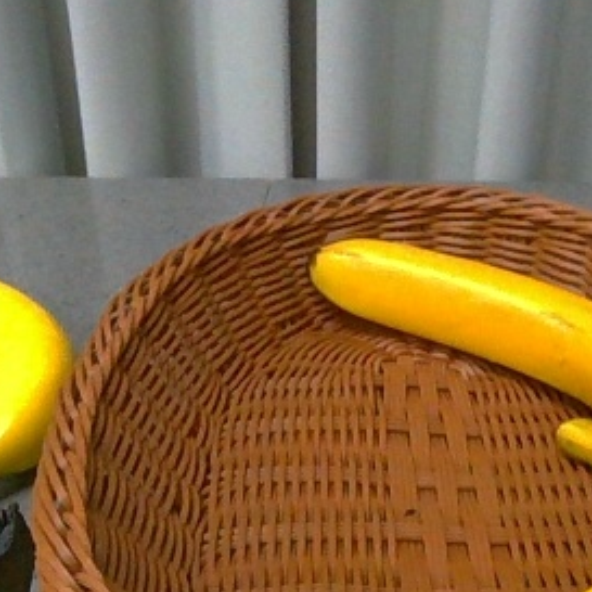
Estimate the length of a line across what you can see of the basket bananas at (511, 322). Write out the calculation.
True span ≈ 4.0 cm
Edges: (493, 363), (532, 279)
Apparent span = √((532 − 493)² + (363 − 279)²) = 93 px
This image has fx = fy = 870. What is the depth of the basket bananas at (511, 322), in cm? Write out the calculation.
Depth = focal length × true span ÷ apparent span = 870 × 4.0 ÷ 93 = 37.4 cm
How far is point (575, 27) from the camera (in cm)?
57.9
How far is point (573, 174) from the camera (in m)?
0.64
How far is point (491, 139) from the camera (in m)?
0.61
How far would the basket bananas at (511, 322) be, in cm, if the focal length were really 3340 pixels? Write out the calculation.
Depth = focal length × true span ÷ apparent span = 3340 × 4.0 ÷ 93 = 143.7 cm
